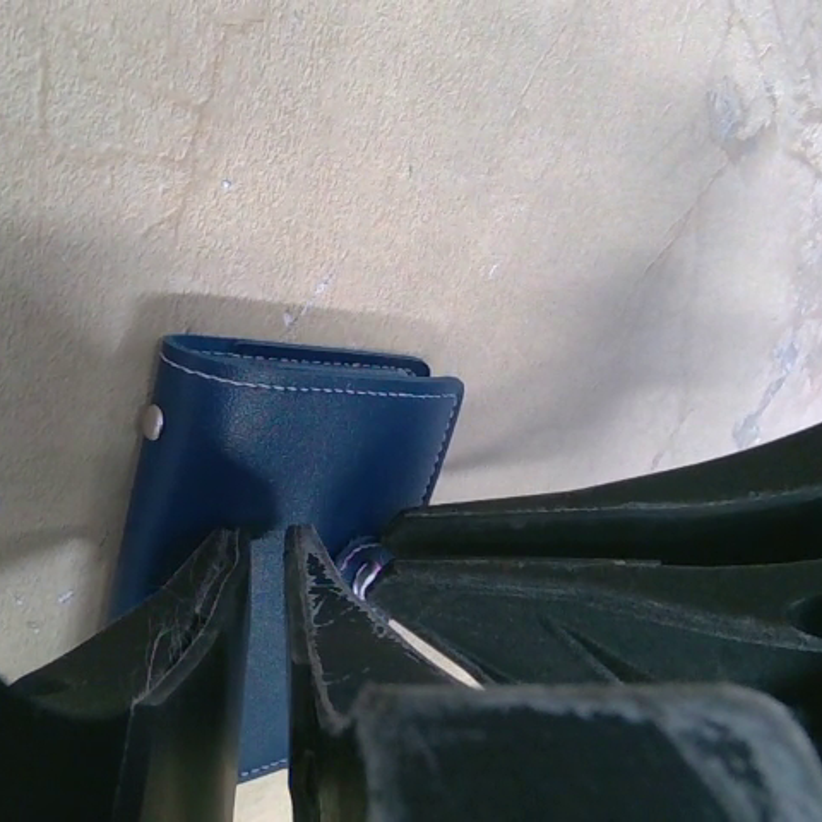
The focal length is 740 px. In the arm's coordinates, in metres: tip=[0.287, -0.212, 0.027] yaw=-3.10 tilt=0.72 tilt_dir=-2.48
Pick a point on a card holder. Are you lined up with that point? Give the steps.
Card holder: pixel (303, 449)
Where the gripper would land if lowered straight down: (214, 498)
Offset right in the picture ≈ 0.013 m
Offset up in the picture ≈ 0.015 m
Picture right, in the arm's axes = (cos(yaw), sin(yaw)) = (cos(-3.10), sin(-3.10)) = (-0.999, -0.042)
Picture up, in the arm's axes = (-sin(yaw), cos(yaw)) = (0.042, -0.999)
Move = offset right × picture right + offset up × picture up = 0.013 × (-0.999, -0.042) + 0.015 × (0.042, -0.999) = (-0.012, -0.016) m
Goal = tip + move = (0.287, -0.212) + (-0.012, -0.016) = (0.275, -0.228) m
Length of the move = √((-0.012)² + (-0.016)²) = 0.02000 m
Lined up (within 0.02 m)? 0.02000 ≥ 0.02, so no
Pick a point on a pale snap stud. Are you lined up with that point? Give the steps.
Pale snap stud: pixel (153, 416)
Where the gripper would land if lowered straight down: (214, 498)
Offset right in the picture ≈ -0.015 m
Offset up in the picture ≈ 0.026 m
Picture right, in the arm's axes = (cos(yaw), sin(yaw)) = (cos(-3.10), sin(-3.10)) = (-0.999, -0.042)
Picture up, in the arm's axes = (-sin(yaw), cos(yaw)) = (0.042, -0.999)
Move = offset right × picture right + offset up × picture up = -0.015 × (-0.999, -0.042) + 0.026 × (0.042, -0.999) = (0.016, -0.025) m
Goal = tip + move = (0.287, -0.212) + (0.016, -0.025) = (0.303, -0.237) m
Length of the move = √(0.016² + (-0.025)²) = 0.030 m
Lined up (within 0.02 m)? 0.030 ≥ 0.02, so no
